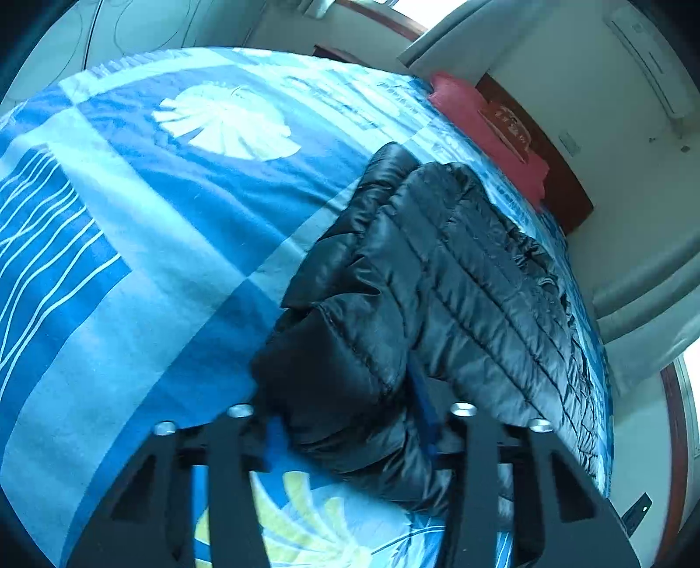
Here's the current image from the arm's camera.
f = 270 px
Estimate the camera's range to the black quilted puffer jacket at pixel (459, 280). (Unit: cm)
~16.8 centimeters
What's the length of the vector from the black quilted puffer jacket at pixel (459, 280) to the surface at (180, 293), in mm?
~164 millimeters
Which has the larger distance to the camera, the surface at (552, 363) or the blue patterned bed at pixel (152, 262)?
the surface at (552, 363)
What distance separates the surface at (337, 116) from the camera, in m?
~0.303 meters
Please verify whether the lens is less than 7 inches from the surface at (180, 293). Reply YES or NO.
YES
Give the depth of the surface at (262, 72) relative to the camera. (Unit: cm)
~27.0 centimeters
